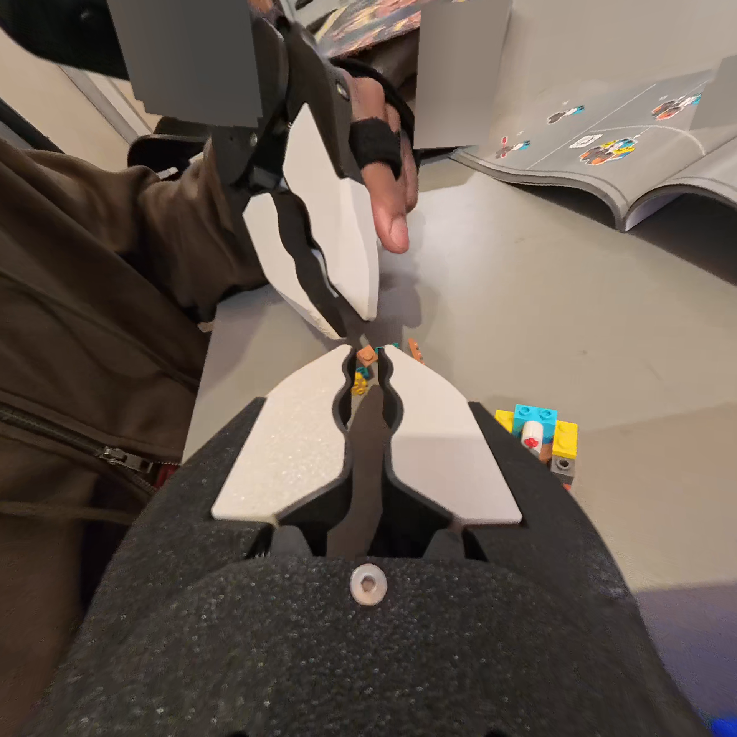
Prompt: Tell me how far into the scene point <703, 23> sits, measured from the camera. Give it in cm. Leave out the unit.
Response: 26.6

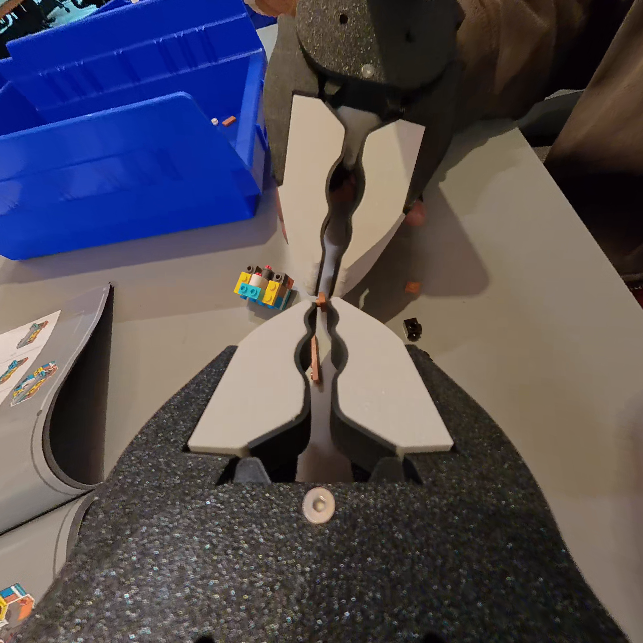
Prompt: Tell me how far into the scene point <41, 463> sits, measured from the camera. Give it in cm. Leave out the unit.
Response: 14.0

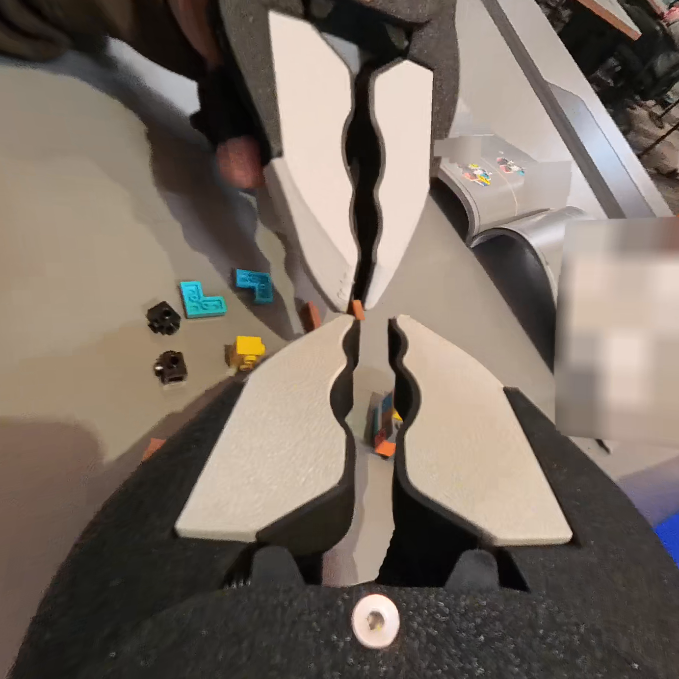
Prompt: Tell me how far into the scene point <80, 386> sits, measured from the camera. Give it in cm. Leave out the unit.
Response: 14.9

